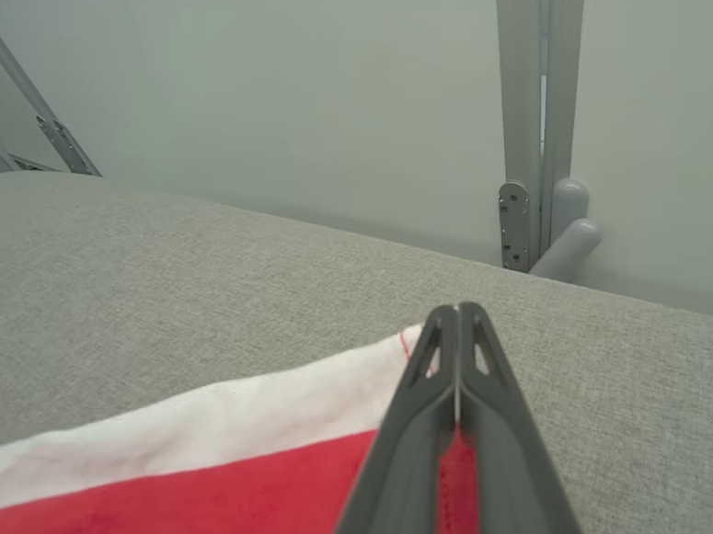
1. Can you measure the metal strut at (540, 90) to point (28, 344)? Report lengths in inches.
17 inches.
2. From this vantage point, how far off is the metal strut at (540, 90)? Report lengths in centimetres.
42 centimetres.
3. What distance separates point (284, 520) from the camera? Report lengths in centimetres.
16 centimetres.
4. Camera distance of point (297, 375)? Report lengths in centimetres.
21 centimetres.
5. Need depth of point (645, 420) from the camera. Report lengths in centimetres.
16 centimetres.
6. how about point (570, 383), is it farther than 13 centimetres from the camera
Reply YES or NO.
YES.
